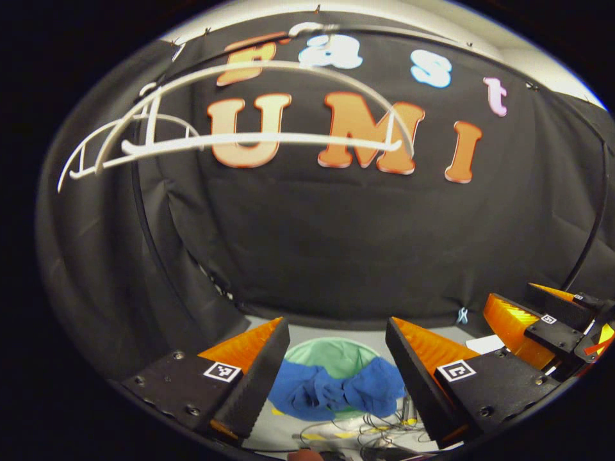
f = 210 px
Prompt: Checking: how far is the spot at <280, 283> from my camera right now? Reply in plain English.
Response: The depth of the spot at <280, 283> is 806 millimetres.

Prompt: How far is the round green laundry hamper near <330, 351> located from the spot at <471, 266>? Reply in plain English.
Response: The straight-line distance between the round green laundry hamper near <330, 351> and the spot at <471, 266> is 673 millimetres.

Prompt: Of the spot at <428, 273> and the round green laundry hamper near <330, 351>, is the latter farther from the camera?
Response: No.

